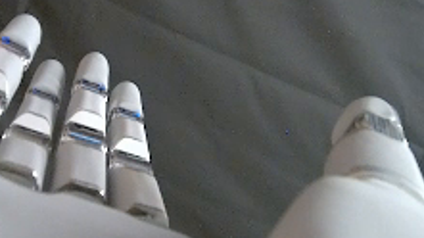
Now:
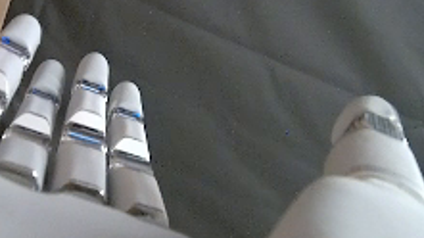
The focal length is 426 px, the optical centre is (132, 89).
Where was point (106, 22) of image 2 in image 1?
[89, 29]
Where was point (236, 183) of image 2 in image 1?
[218, 190]
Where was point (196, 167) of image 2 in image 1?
[178, 175]
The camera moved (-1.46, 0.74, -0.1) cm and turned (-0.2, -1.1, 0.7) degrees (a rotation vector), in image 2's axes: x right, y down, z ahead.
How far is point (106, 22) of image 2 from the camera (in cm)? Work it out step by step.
Match in image 1: (89, 29)
Lens distortion: small, but non-square pixels can throw off triangulation
Depth ≈ 67.1 cm
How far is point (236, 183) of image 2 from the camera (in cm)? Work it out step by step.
Match in image 1: (218, 190)
Lens distortion: small, but non-square pixels can throw off triangulation
Depth ≈ 75.3 cm
